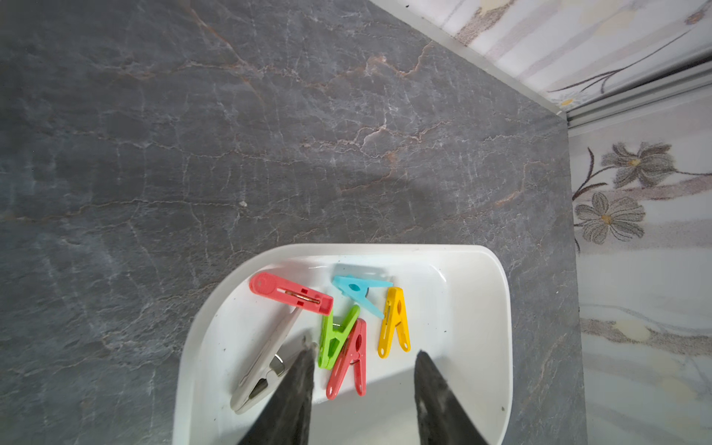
Suppose a check flags an error unless the red clothespin at (x=268, y=284) sits left of the gripper from the camera's view. Would the check pass? Format: JSON -> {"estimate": "yes"}
From the wrist camera's view, which side of the red clothespin at (x=268, y=284) faces toward the gripper: left or right? Format: JSON -> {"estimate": "right"}
